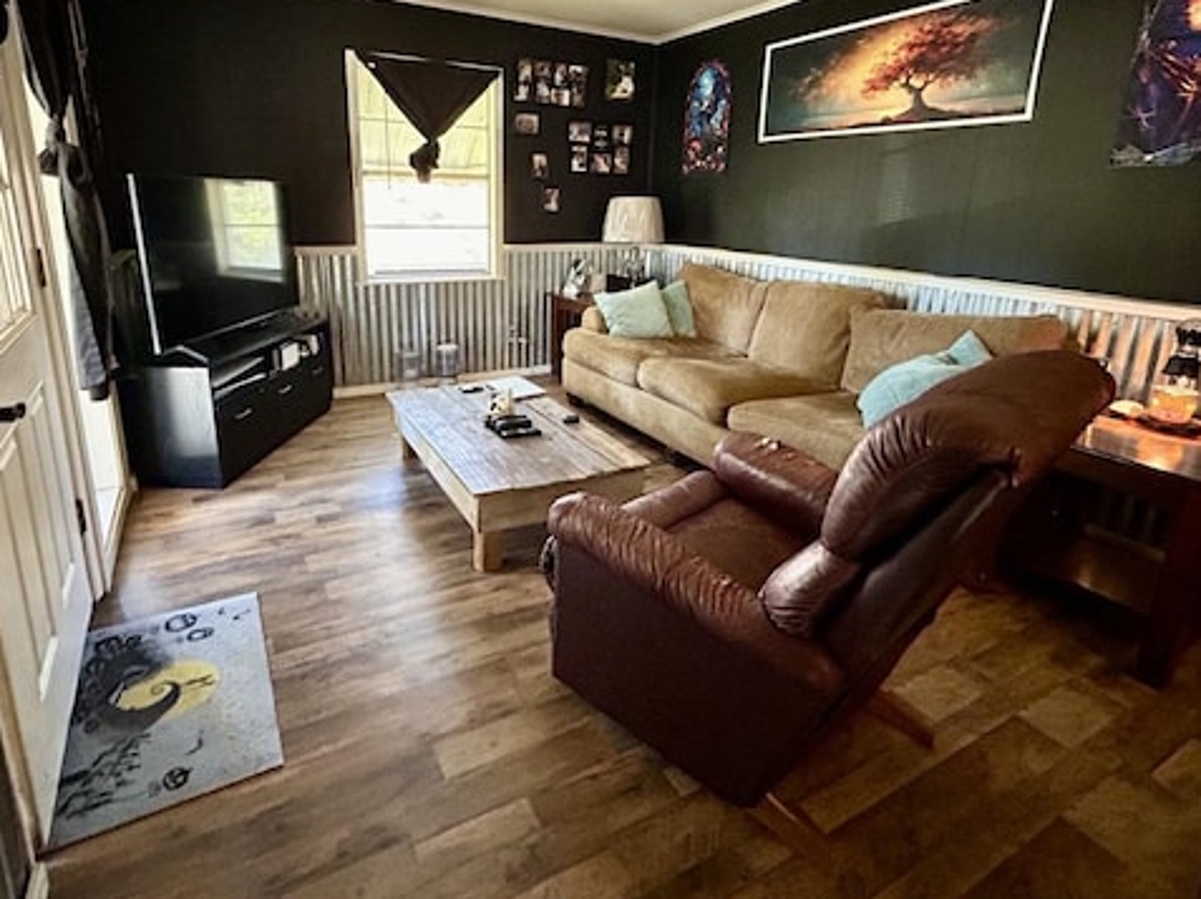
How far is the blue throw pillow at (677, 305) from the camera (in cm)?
423.4
